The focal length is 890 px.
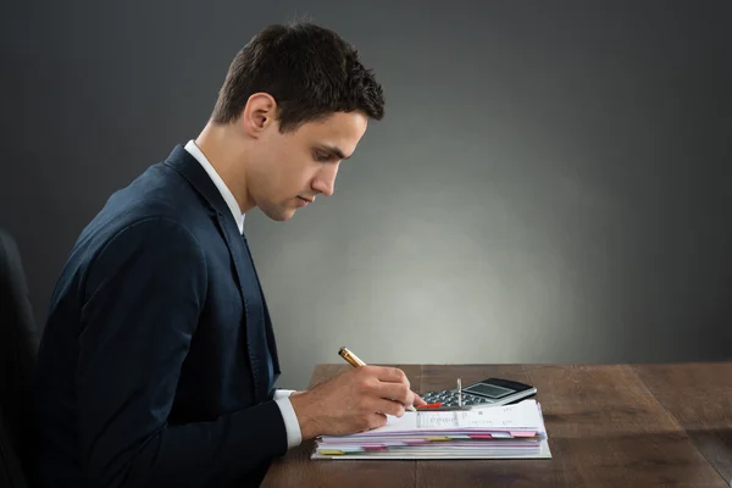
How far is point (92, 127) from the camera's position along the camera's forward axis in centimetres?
342

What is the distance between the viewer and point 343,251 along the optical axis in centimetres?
342

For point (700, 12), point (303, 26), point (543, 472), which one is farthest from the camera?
point (700, 12)

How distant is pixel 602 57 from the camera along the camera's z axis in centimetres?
330

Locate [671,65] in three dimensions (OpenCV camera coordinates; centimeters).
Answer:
(112, -66, 328)

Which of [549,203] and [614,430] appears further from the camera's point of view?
[549,203]

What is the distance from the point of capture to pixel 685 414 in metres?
1.44

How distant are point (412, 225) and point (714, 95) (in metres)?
1.20

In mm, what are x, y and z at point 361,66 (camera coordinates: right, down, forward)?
(-7, -297, 1498)

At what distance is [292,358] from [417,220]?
726mm

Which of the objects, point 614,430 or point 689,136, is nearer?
point 614,430

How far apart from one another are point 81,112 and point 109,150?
18 cm

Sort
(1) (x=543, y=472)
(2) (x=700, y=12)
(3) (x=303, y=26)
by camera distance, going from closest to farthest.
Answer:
(1) (x=543, y=472) → (3) (x=303, y=26) → (2) (x=700, y=12)

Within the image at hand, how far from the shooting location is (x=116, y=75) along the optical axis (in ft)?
11.2

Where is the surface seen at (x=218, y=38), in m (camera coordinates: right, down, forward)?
(-0.56, -0.78, 3.38)

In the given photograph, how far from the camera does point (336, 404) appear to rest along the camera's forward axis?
1296 millimetres

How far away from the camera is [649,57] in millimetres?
3289

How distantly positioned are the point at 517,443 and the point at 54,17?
9.12 feet

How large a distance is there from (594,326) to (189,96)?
5.81 feet

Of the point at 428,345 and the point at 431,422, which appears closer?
the point at 431,422

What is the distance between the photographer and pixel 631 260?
3.36m

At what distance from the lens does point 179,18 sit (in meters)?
3.37

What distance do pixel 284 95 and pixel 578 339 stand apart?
2259 millimetres
